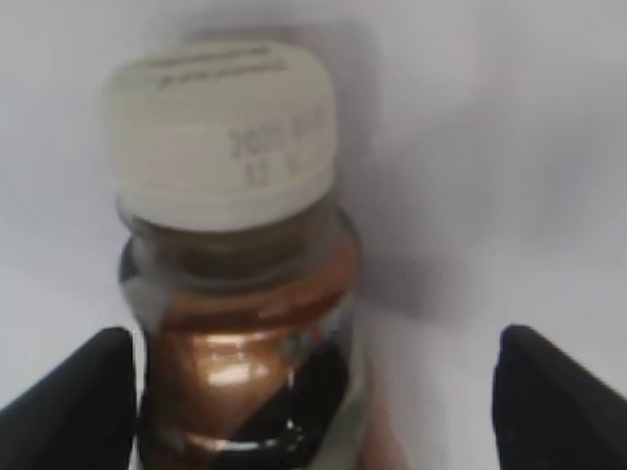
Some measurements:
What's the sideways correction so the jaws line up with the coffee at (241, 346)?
Left 1.1 centimetres

